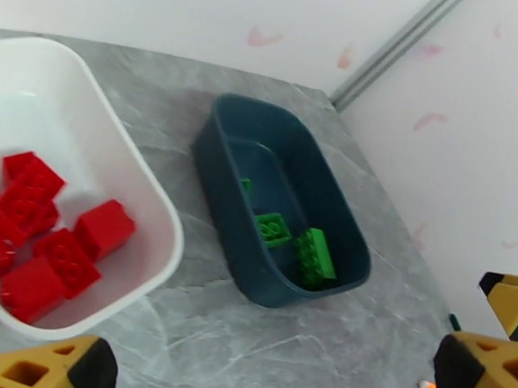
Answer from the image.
1. Does the part of the white tray at (12, 95) fall inside the left half of the frame?
Yes.
2. From the camera's view, which side of the green lego at (314, 256), left or right, is nearer to the gripper?
Left.
